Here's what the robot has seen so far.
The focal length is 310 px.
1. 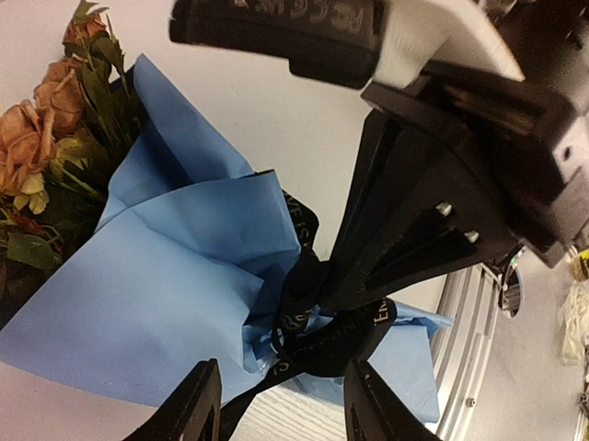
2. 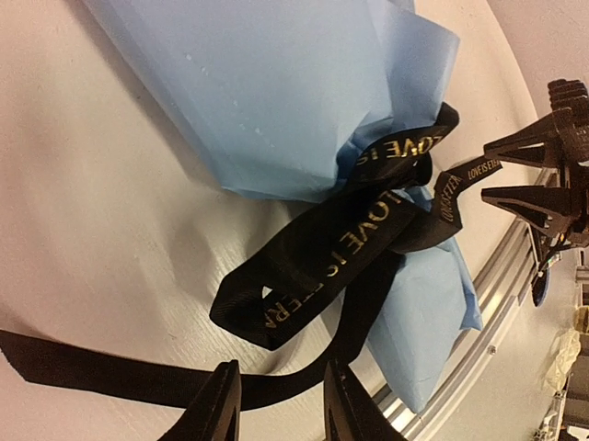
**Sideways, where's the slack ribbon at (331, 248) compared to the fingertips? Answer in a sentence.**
The left/right gap between the gripper fingers and the slack ribbon at (331, 248) measures 1.8 cm right.

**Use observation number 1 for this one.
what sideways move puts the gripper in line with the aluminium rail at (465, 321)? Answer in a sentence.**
In the left-right direction, the aluminium rail at (465, 321) is displaced from the claw by 20.4 cm right.

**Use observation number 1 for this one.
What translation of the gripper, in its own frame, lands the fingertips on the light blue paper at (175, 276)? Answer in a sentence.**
Relative to the gripper's fingertips, the light blue paper at (175, 276) is positioned 5.3 cm left, 0.0 cm up and 5.2 cm forward.

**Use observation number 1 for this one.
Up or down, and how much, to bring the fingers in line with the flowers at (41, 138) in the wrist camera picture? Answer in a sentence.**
In the eye-in-hand camera, the up/down gap between the gripper's aim and the flowers at (41, 138) is 6.5 cm up.

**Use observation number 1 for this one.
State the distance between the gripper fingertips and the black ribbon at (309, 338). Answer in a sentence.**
The separation between the fingertips and the black ribbon at (309, 338) measures 7.8 cm.

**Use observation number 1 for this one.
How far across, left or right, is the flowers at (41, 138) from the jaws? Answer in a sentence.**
The horizontal offset in the image from the tool tip to the flowers at (41, 138) is 16.0 cm left.

